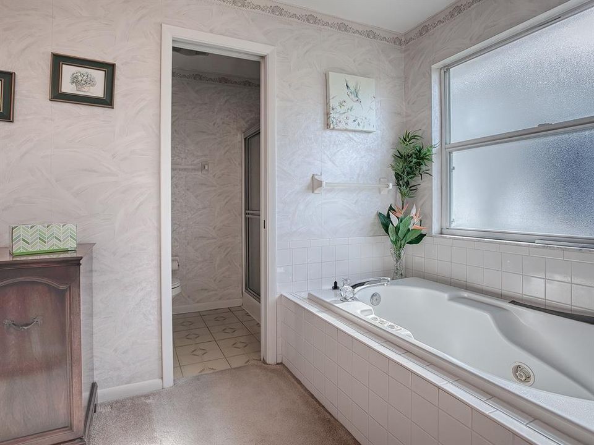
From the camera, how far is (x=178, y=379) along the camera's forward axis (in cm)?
223

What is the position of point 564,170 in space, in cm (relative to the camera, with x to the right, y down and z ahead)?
(146, -29, 193)

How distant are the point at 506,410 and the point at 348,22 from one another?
2601 millimetres

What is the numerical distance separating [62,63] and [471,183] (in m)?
2.59

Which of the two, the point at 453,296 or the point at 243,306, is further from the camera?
the point at 243,306

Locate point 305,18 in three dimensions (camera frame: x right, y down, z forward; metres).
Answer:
(0.06, -1.44, 2.48)

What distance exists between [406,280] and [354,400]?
3.81 ft

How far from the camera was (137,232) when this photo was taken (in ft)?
6.68

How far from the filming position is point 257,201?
3.51 m

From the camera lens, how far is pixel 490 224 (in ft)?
7.63

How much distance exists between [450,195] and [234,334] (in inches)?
82.2

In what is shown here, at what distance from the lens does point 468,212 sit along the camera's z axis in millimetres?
2492

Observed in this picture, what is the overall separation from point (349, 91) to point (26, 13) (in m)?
1.94

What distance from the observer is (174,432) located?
1.71 m

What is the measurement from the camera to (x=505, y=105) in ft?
7.32

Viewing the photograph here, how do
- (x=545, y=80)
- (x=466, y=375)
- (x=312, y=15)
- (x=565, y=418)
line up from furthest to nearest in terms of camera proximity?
(x=312, y=15) > (x=545, y=80) > (x=466, y=375) > (x=565, y=418)

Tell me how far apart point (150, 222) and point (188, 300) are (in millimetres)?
1844

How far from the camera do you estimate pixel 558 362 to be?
165 centimetres

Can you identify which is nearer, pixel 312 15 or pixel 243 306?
pixel 312 15

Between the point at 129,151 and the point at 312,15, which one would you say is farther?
the point at 312,15

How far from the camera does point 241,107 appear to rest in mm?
3850

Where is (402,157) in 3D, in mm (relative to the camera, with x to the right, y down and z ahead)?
(816, -500, 2730)

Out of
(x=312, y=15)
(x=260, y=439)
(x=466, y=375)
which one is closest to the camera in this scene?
(x=466, y=375)
